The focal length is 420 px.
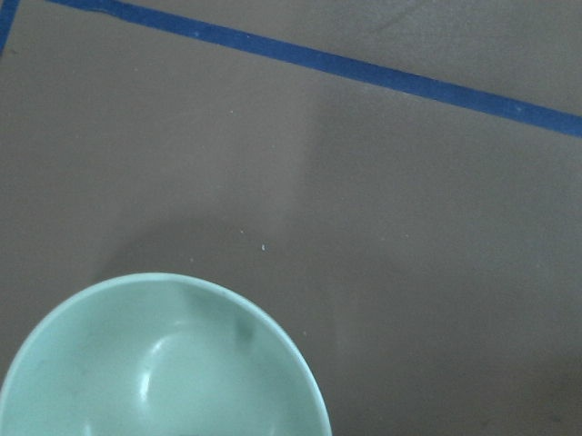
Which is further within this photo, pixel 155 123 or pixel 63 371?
pixel 155 123

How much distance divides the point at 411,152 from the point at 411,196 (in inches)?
0.87

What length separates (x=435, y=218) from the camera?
0.20 meters

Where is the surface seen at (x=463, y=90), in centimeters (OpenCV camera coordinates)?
(8.4, -6.2, 20.7)

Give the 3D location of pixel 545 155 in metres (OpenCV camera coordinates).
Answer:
(0.121, -0.029, 0.201)

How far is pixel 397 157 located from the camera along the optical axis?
0.683ft

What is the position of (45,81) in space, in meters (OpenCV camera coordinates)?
(-0.136, -0.074, 0.230)

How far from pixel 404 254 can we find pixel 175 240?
0.381ft

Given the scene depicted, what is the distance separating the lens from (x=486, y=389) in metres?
0.20

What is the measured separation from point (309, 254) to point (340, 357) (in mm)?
52

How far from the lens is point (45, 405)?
0.18 metres

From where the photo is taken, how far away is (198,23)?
223mm

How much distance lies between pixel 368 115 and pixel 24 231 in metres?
0.19

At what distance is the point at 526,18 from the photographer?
20.5 centimetres

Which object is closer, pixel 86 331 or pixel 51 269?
pixel 86 331

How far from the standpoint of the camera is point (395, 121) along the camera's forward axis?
0.21m

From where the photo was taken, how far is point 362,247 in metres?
0.21

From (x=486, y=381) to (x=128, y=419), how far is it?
173mm

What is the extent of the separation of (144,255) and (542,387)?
0.669ft

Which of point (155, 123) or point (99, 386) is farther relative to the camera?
point (155, 123)

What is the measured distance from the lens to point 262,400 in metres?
0.20
